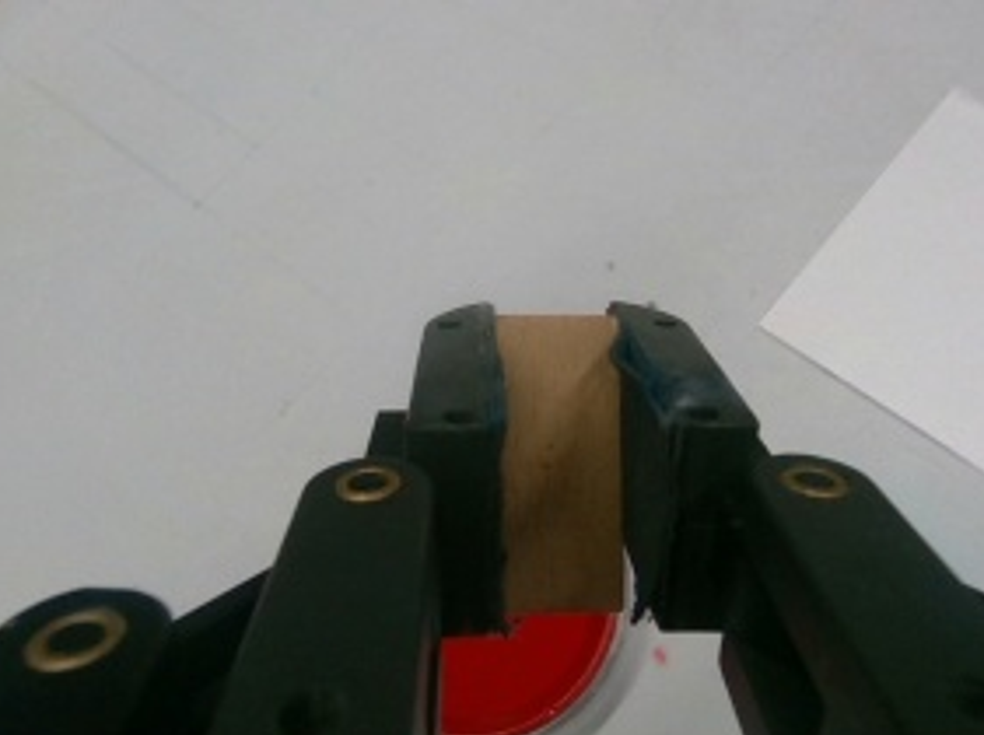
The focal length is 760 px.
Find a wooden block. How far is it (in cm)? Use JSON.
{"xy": [558, 456], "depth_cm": 10.3}
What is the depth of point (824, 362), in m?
0.218
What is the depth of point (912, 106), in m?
0.243
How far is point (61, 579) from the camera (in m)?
0.223
